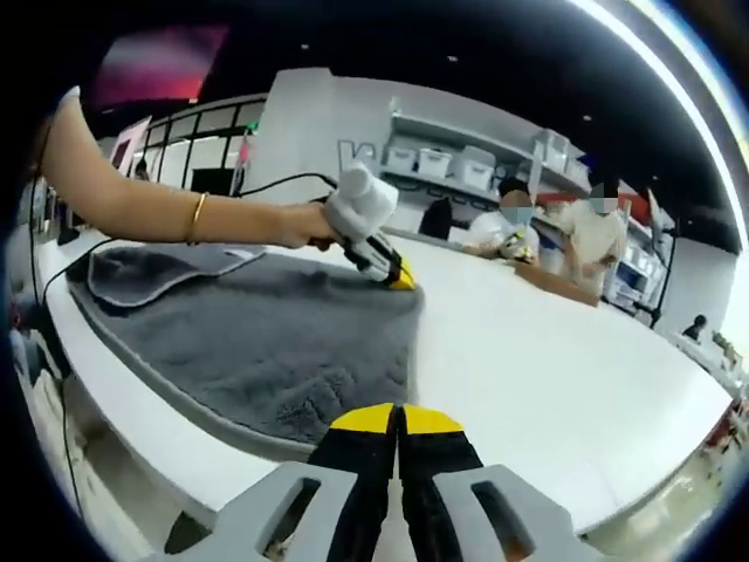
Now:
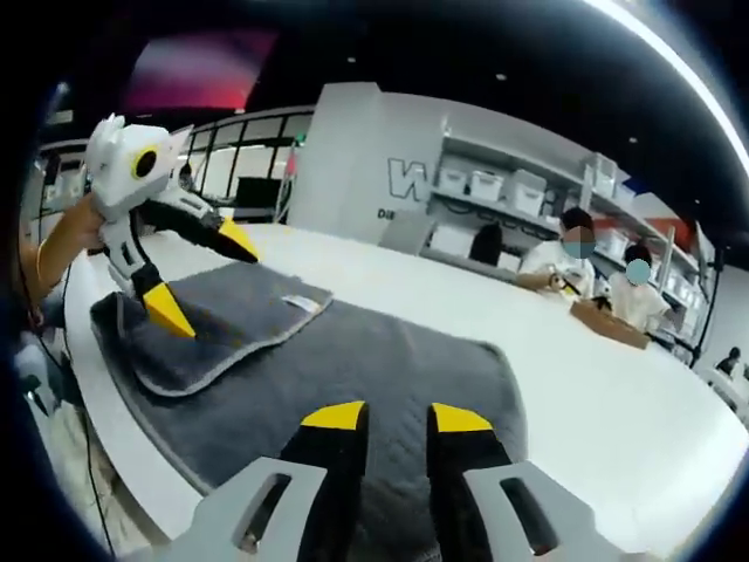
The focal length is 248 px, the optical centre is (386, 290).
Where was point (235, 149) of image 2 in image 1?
[189, 141]
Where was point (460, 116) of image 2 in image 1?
[411, 97]
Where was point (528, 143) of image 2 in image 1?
[479, 121]
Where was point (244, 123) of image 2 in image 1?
[197, 115]
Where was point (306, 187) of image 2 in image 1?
[258, 175]
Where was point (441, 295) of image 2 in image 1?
hidden
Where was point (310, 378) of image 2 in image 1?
[234, 296]
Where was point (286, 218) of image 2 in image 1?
hidden
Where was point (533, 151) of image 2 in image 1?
[483, 129]
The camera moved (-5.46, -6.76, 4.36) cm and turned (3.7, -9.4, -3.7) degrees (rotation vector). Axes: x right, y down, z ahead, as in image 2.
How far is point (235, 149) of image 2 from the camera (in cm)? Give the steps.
In image 1: (189, 141)
Lens distortion: too large to triangulate
Depth ≈ 328.5 cm
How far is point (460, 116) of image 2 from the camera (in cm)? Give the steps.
In image 1: (411, 97)
Lens distortion: too large to triangulate
Depth ≈ 223.9 cm
